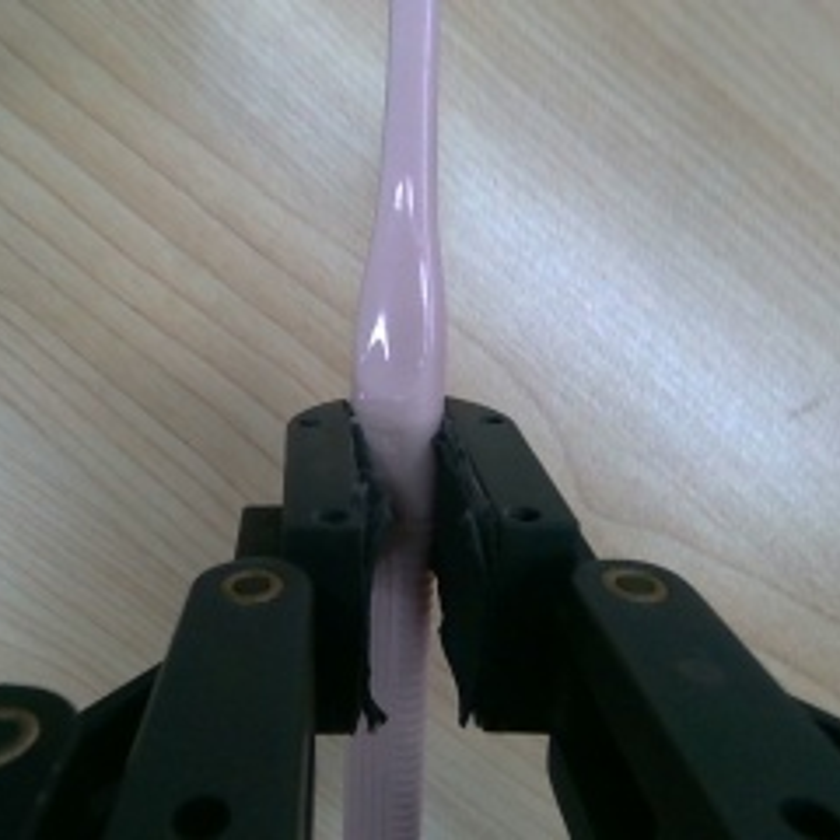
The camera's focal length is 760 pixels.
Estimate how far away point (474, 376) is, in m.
0.17
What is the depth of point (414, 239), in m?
0.09
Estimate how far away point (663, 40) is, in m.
0.17
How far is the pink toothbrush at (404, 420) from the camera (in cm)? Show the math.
Physical span ≈ 1.0 cm
Opposite edges: (354, 418), (438, 422)
Span in the image = sqrt((438 - 354)^2 + (422 - 418)^2) = 84 px
Distance = focal length * physical span / span in the image = 760 * 1.0 / 84 = 9.0 cm
